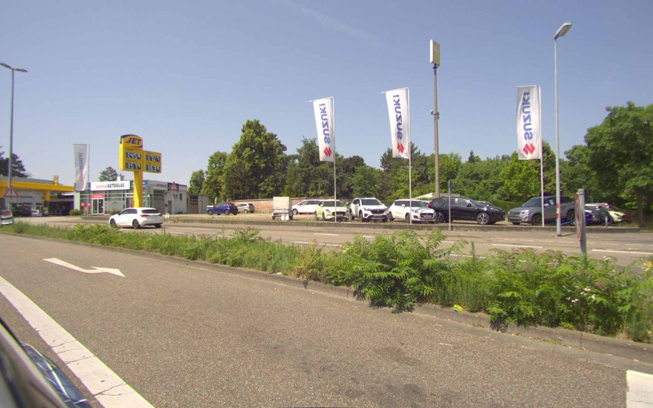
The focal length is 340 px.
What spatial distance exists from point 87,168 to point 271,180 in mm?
33769

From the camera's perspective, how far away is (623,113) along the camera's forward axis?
65.6 feet

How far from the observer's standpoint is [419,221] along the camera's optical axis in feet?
66.1

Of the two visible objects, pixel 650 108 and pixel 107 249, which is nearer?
pixel 107 249

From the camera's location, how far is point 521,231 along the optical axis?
18.5 meters

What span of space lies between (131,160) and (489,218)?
3179 centimetres

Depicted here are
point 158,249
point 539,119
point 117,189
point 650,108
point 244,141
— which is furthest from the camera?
point 244,141

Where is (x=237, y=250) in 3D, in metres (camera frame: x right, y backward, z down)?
(-2.01, -8.15, 1.11)

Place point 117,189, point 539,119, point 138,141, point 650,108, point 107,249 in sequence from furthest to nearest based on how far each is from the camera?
point 117,189, point 138,141, point 650,108, point 539,119, point 107,249

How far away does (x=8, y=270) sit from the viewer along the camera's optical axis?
8403mm

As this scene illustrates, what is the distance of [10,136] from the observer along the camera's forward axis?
21686 mm

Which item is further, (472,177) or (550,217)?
(472,177)

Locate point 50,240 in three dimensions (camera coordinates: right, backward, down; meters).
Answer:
(-12.42, -15.53, 1.68)

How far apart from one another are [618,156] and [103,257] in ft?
93.1

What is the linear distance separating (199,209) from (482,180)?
58.2m

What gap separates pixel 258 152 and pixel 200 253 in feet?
201

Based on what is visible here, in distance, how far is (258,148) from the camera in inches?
2678

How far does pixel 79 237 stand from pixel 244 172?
4604 centimetres

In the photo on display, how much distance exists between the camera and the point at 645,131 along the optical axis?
20735 mm

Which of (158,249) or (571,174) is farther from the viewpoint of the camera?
(571,174)

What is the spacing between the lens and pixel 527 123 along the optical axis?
19.2 meters

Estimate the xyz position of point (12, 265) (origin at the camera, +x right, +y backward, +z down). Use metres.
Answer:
(-8.17, -8.97, 1.62)

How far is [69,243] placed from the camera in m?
14.0
